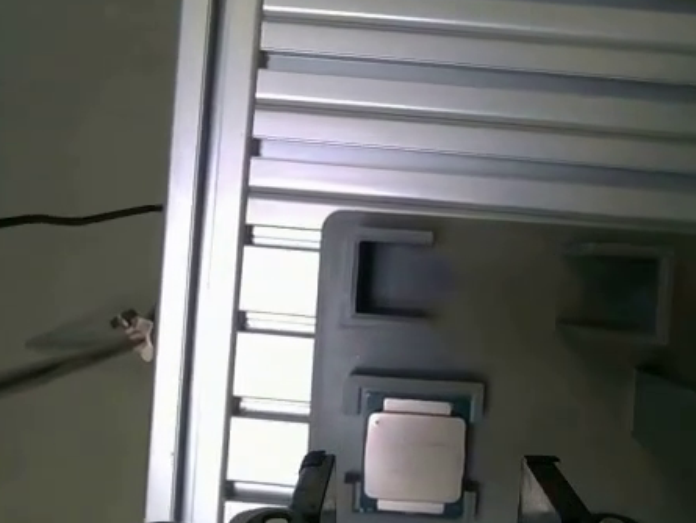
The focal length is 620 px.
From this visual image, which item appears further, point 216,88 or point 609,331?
point 216,88

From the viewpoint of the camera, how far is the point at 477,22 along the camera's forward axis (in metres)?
0.28

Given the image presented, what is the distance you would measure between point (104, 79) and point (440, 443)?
3.570 ft

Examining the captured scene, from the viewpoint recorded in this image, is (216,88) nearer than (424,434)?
No

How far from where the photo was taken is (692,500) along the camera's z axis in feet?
0.87

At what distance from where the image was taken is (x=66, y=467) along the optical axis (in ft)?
3.76

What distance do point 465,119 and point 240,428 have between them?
176 mm

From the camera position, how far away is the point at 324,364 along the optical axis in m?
0.28

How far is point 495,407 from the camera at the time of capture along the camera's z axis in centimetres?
27.2

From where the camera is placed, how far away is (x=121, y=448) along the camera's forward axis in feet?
3.73

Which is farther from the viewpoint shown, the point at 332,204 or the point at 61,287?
the point at 61,287

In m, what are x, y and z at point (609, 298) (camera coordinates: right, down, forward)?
(0.116, 0.016, 0.268)

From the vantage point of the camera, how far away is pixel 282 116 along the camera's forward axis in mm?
287

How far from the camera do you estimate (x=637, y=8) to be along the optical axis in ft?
0.90

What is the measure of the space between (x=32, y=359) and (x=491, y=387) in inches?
43.11

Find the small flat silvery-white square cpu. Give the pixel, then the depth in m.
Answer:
[415, 453], 0.259 m

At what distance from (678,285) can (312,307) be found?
165 millimetres

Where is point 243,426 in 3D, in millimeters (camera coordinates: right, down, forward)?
(-48, 77, 287)
